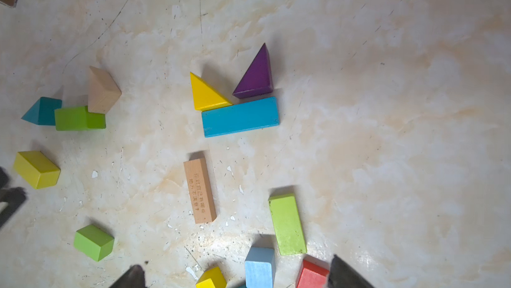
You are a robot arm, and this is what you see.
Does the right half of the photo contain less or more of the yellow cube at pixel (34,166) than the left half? less
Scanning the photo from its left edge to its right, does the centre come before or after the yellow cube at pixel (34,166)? after
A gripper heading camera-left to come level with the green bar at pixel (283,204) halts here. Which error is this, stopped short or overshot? overshot
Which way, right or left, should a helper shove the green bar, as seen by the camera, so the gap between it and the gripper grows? right
